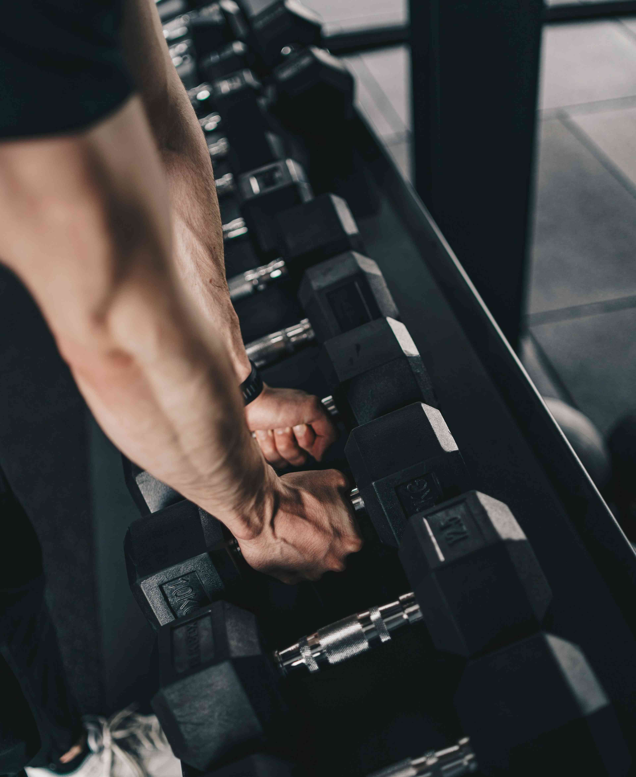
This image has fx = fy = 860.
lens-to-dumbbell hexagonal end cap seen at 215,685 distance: 69.8cm
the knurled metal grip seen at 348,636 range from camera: 76.0cm
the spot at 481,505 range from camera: 71.7cm
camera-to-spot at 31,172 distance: 47.0cm
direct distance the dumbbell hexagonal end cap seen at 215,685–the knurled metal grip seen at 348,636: 12.8cm
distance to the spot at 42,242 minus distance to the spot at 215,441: -12.6cm
